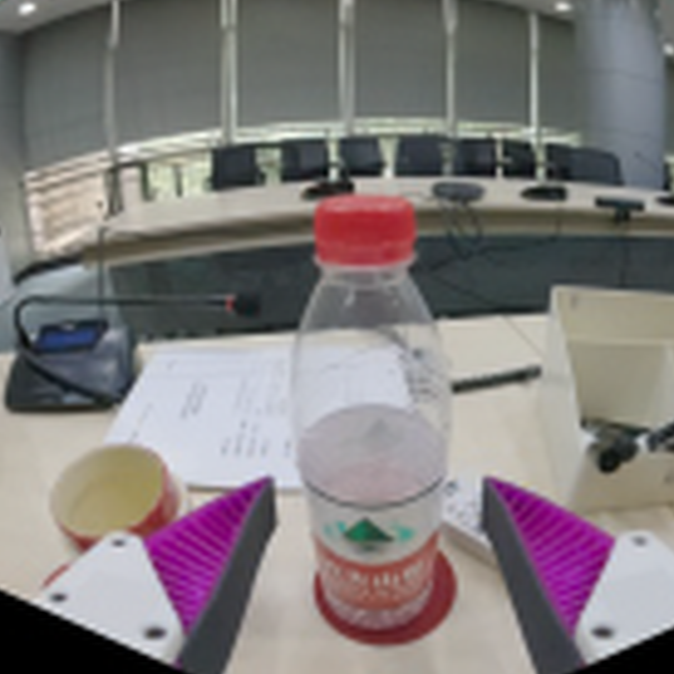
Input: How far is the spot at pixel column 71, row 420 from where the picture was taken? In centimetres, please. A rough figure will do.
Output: Around 41 cm.
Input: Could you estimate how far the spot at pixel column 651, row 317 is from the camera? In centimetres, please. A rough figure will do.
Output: Around 32 cm.
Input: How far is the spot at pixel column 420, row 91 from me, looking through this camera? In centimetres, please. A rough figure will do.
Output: Around 457 cm.
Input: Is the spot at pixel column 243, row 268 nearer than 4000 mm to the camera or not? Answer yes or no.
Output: Yes.
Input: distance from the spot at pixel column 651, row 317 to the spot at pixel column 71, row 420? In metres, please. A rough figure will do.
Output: Around 0.61 m.
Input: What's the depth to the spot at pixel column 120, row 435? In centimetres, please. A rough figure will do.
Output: Around 37 cm.
